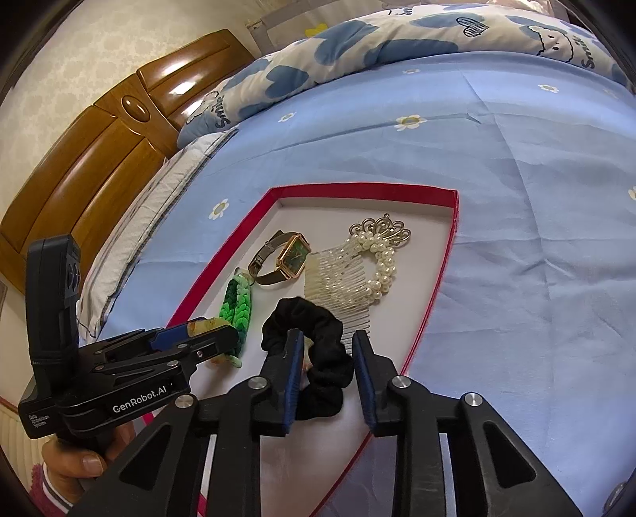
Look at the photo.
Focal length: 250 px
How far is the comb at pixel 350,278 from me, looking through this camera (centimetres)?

About 17.4 cm from the camera.

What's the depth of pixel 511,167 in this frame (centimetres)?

Estimated at 16.5 cm.

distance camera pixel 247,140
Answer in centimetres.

Maybe 53.0 cm.

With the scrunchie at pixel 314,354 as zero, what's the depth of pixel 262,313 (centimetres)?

7.0 cm more distance.

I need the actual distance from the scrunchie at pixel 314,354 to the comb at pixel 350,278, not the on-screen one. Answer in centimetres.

Approximately 6.4 cm.

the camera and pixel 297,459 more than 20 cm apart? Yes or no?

No.

